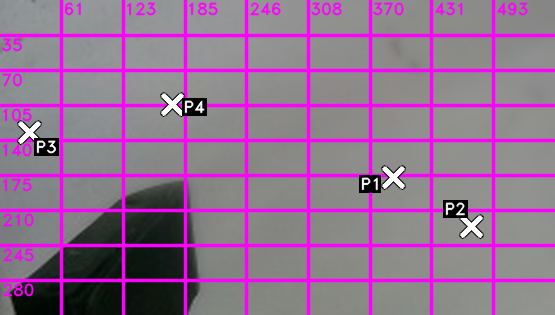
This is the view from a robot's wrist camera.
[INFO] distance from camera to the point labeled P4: 199 mm
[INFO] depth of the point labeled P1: 202 mm
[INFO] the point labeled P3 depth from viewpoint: 202 mm
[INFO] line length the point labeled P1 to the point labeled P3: 138 mm
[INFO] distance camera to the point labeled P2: 204 mm
